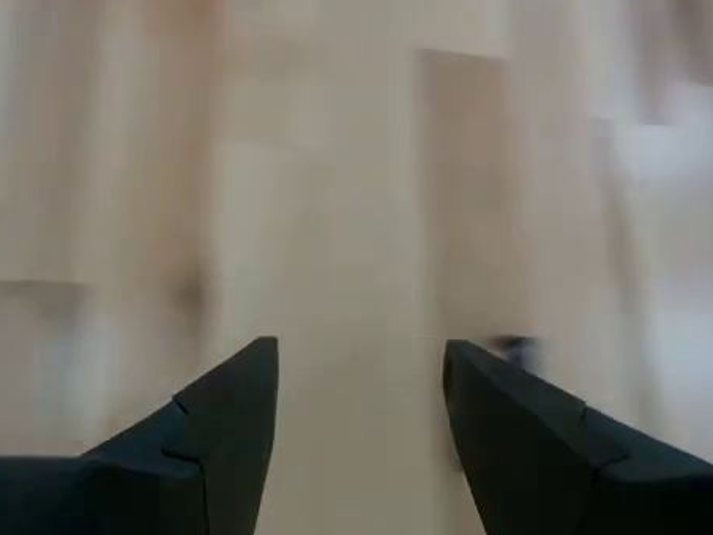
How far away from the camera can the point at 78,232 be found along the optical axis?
176 mm

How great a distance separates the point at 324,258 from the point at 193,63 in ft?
0.31

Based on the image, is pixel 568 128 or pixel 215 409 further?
pixel 568 128

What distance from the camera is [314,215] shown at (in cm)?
20.4

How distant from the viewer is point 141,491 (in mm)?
42

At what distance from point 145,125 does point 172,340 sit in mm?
83

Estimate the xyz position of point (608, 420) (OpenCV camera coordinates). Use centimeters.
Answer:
(3.4, 2.1, 7.2)

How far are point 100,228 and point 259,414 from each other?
0.13 m

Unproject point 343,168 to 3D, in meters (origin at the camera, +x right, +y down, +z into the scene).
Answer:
(-0.006, -0.041, 0.212)

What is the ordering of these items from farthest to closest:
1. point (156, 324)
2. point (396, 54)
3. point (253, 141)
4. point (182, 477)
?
1. point (396, 54)
2. point (253, 141)
3. point (156, 324)
4. point (182, 477)

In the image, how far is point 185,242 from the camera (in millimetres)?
187

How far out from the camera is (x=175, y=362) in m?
0.18

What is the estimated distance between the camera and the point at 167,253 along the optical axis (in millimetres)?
184

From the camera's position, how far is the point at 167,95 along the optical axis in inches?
7.74

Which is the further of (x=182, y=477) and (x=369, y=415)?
(x=369, y=415)

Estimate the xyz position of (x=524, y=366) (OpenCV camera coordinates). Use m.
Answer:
(0.069, 0.041, 0.217)

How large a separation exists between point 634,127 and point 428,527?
0.21 m

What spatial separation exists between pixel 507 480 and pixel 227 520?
42mm

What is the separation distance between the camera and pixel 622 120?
260mm

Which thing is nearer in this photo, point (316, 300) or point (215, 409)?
point (215, 409)

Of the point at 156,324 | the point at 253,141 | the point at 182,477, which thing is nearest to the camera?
the point at 182,477

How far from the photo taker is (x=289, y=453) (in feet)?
0.60

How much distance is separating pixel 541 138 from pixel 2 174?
226mm
